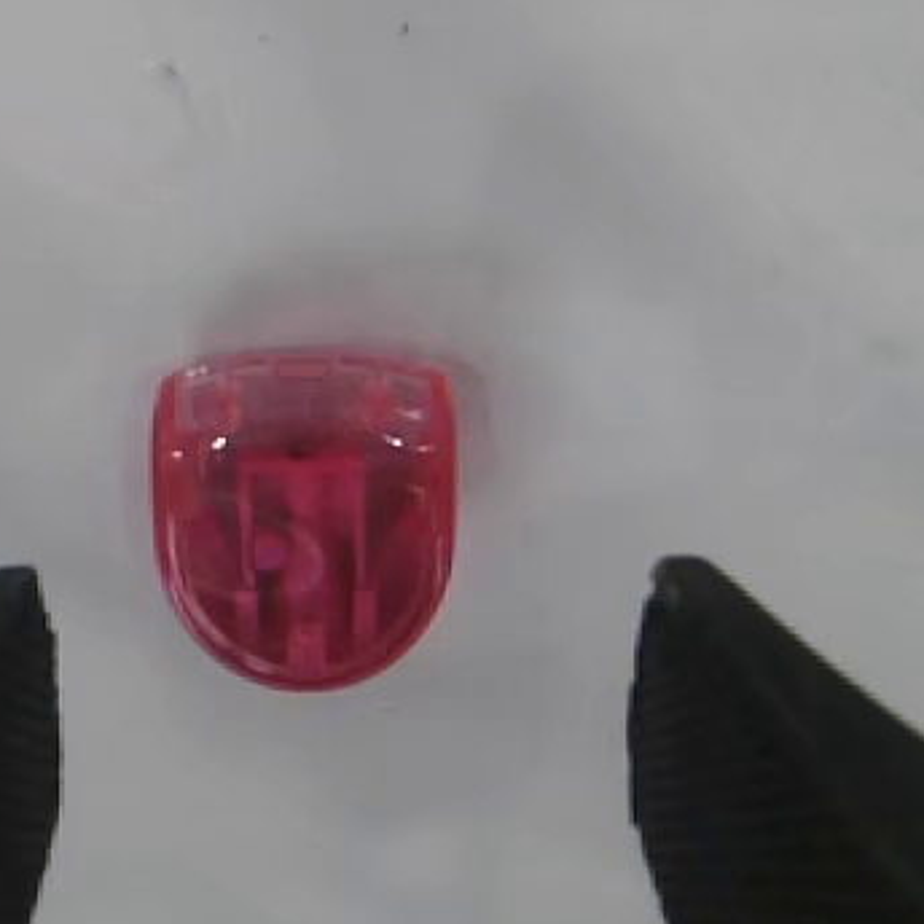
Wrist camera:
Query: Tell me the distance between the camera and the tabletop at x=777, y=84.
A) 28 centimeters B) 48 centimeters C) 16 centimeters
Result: C)
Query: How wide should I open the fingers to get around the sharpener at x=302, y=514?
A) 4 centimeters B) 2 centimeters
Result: A)
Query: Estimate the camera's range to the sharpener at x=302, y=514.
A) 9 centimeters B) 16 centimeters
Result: B)
